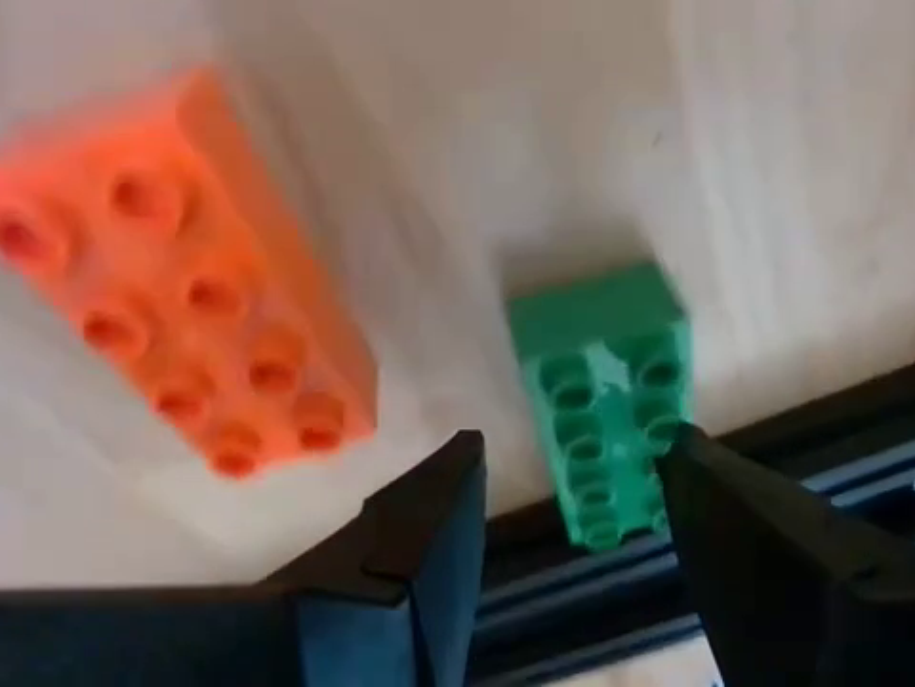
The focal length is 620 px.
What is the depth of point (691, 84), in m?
0.10
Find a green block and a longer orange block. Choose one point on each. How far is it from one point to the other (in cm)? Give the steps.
Green block: pixel (605, 390), depth ~ 11.3 cm
Longer orange block: pixel (168, 268), depth ~ 8.5 cm
Difference across the image ~ 6.7 cm
Depth difference = 11.3 - 8.5 = 2.8 cm
Total distance = sqrt(difference across the image**2 + depth difference**2) = sqrt(6.7**2 + 2.8**2) = 7.3 cm
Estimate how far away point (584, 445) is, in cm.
12.2
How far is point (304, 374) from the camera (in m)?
0.10
